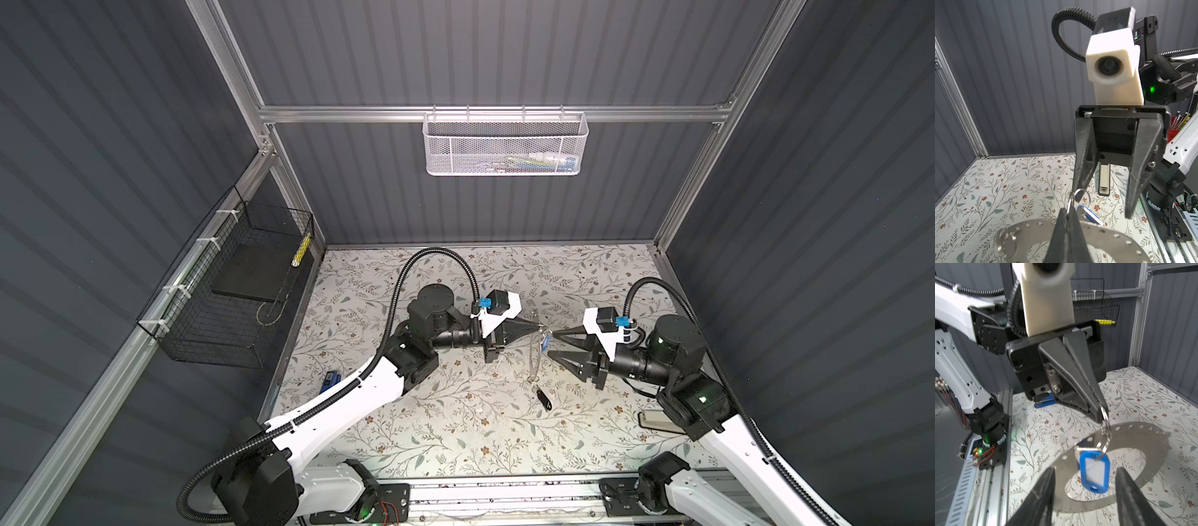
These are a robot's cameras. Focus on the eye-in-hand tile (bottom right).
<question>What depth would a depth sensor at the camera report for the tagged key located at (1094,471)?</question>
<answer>Its depth is about 9.4 cm.</answer>
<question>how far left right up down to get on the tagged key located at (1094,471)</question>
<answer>Jog 0.6 cm right and 0.2 cm up.</answer>
